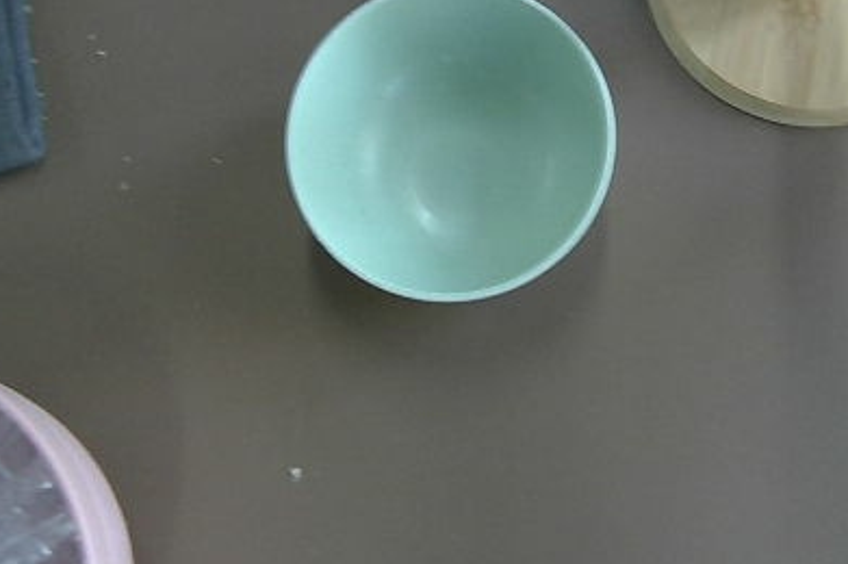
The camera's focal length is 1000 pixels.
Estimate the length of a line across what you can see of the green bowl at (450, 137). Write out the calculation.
Physical size ≈ 13.3 cm
Edges: (287, 139), (614, 139)
Size in pixels = 614 - 287 = 327 px
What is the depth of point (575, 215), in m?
0.409
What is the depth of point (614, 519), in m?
0.423
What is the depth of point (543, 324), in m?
0.443
